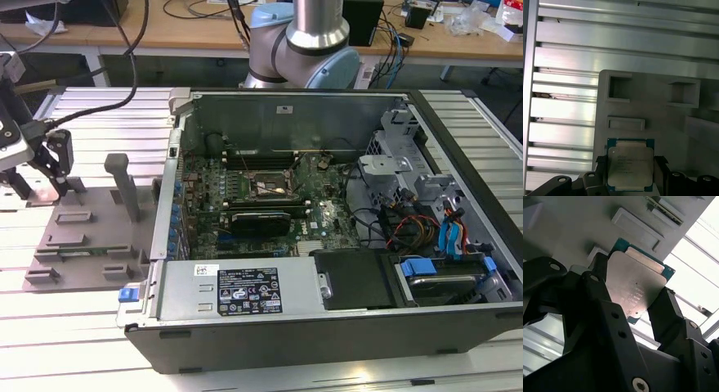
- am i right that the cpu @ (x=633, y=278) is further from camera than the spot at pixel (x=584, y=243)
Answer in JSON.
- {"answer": false}
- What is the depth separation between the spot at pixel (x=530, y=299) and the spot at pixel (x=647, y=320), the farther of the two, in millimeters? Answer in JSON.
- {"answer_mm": 203}
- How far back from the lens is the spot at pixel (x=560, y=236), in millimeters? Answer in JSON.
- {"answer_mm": 234}
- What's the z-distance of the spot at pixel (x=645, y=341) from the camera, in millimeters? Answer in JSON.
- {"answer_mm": 316}
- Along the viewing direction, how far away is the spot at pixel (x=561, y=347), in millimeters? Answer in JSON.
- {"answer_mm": 321}
